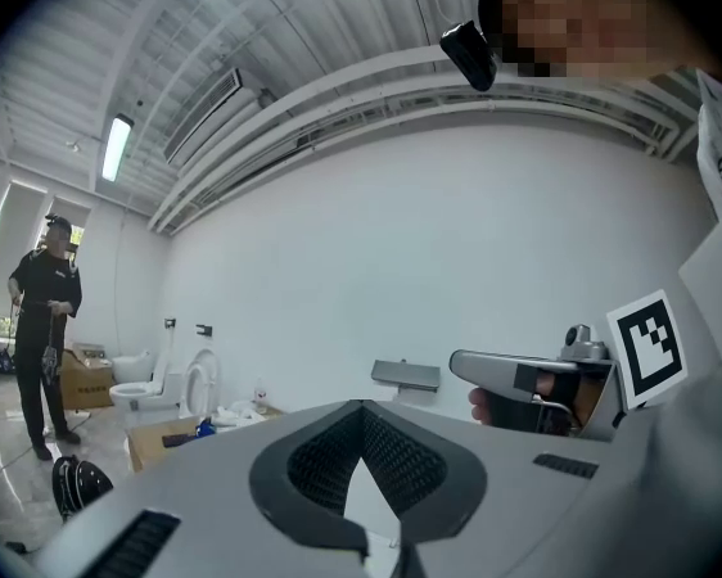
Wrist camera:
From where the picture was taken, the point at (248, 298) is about 1283 mm away.
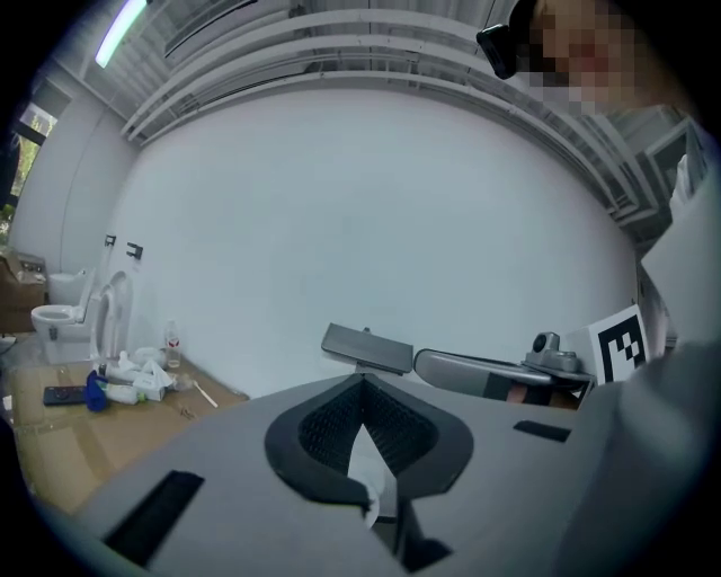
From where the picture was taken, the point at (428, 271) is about 595 mm away.
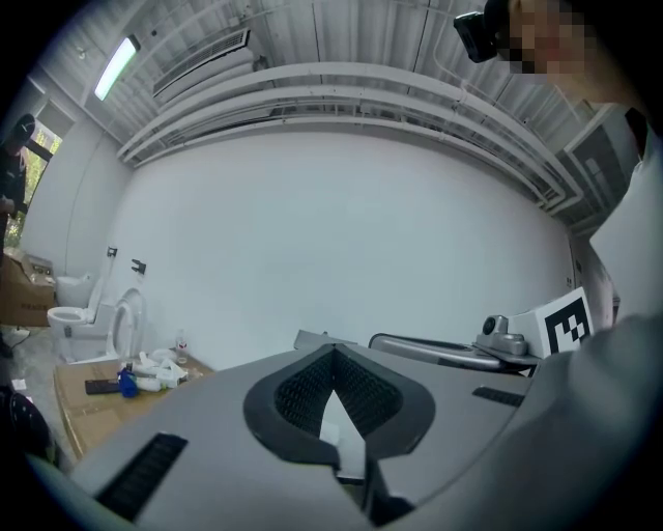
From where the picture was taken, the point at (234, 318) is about 756 mm away.
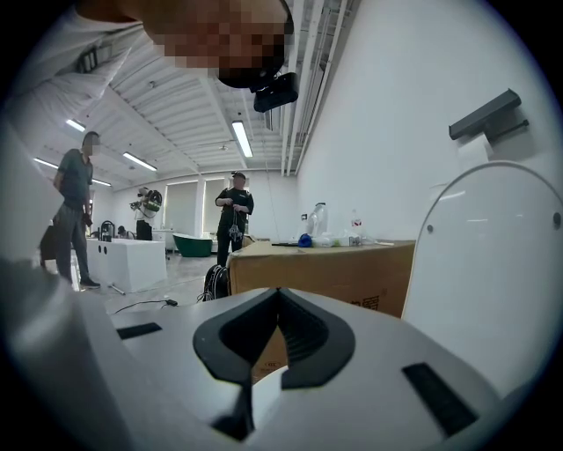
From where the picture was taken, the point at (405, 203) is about 522 mm away.
